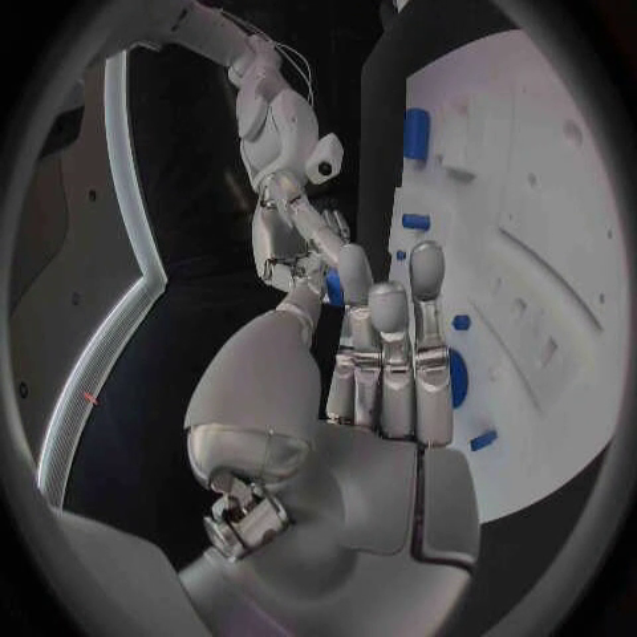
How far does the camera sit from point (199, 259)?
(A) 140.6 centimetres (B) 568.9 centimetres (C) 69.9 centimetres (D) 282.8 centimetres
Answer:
(A)
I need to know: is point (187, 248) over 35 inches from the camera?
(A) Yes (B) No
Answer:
(A)
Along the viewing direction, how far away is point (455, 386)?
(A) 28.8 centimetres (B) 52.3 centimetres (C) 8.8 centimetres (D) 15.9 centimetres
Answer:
(D)
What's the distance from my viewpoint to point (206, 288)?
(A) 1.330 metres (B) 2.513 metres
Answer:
(A)
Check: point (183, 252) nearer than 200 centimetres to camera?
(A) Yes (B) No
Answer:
(A)
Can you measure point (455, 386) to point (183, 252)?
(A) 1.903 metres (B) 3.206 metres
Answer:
(A)
